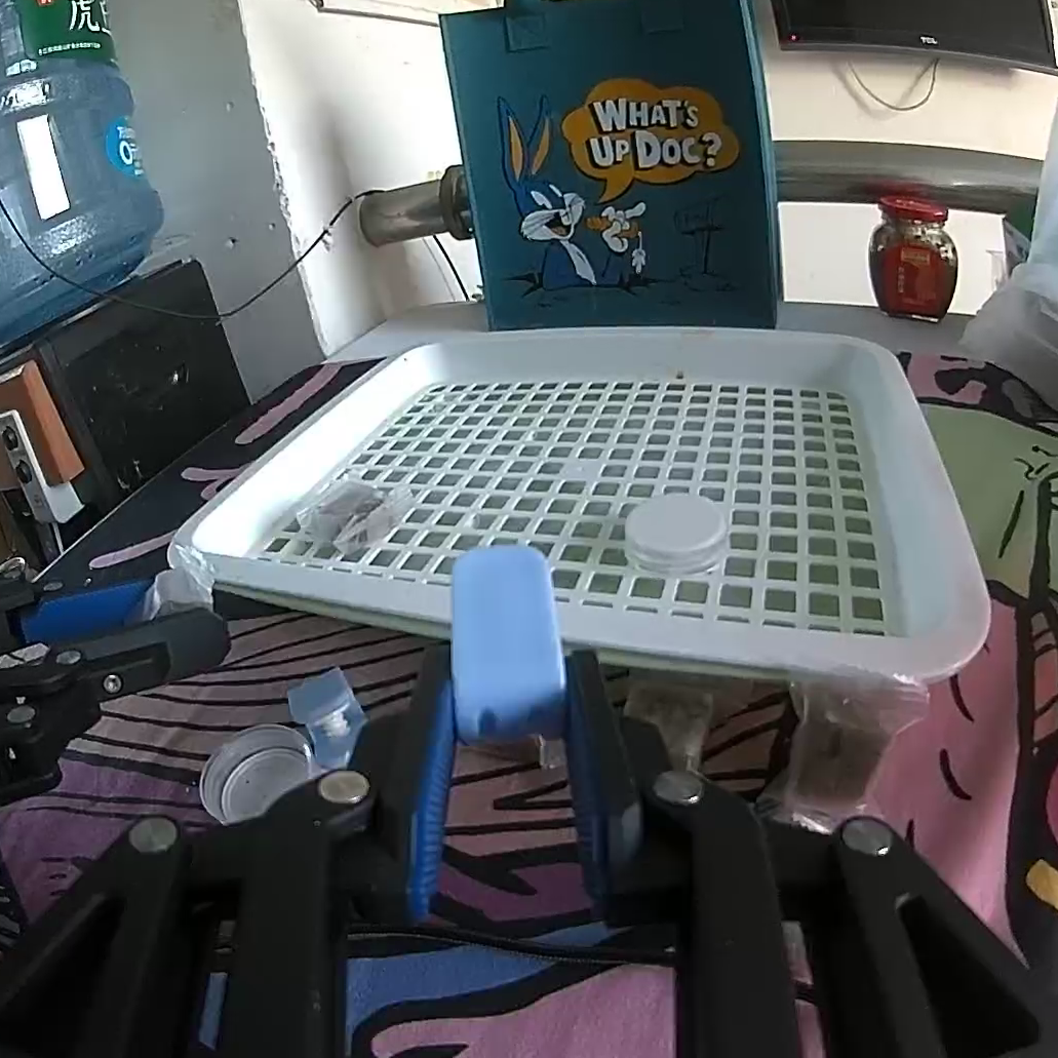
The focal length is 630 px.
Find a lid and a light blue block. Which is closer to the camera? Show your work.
Lid: pixel (674, 535), depth ≈ 22.2 cm
Light blue block: pixel (504, 623), depth ≈ 11.5 cm
Depths: 11.5 < 22.2
Closer: light blue block
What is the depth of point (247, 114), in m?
0.48
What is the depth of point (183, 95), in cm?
47.8
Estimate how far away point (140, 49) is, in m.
0.45
